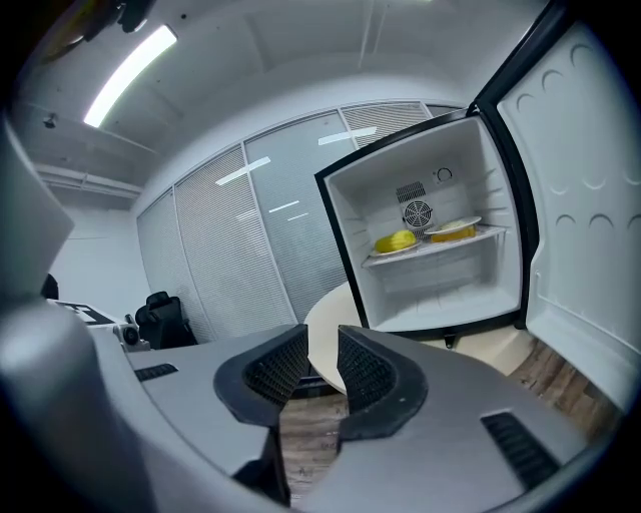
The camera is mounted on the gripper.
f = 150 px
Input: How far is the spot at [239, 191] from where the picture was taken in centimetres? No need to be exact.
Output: 138 cm
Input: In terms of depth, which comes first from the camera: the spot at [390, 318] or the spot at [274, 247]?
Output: the spot at [390, 318]
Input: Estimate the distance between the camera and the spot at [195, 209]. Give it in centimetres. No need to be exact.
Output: 142 cm
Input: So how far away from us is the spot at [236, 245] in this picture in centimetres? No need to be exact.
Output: 141 cm
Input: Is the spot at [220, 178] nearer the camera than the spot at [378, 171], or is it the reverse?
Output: the spot at [378, 171]
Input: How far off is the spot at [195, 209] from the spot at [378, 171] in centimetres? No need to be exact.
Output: 193 cm
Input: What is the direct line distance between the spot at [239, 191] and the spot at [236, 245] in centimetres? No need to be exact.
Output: 56 cm
